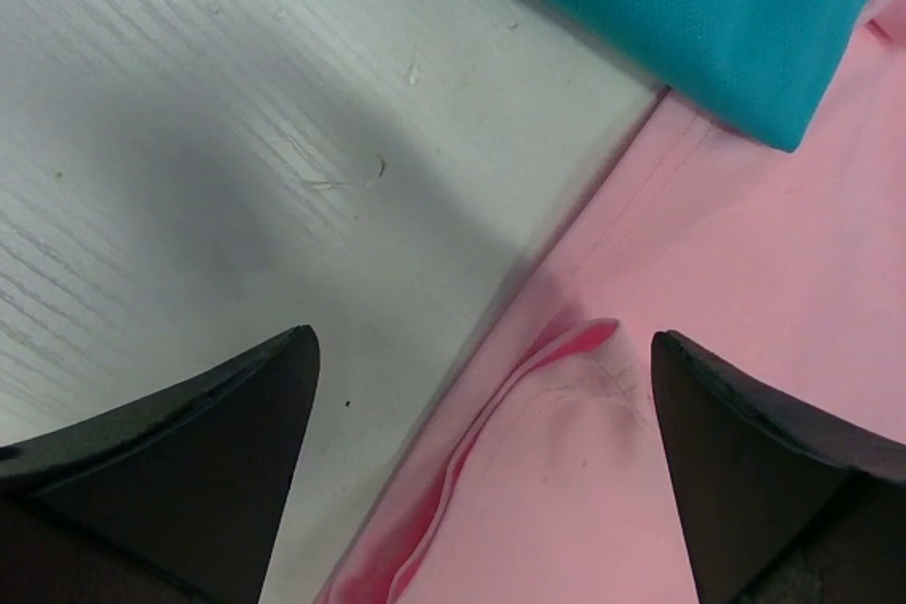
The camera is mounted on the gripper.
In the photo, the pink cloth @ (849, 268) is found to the right of the gripper.
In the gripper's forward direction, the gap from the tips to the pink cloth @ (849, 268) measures 3.5 in.
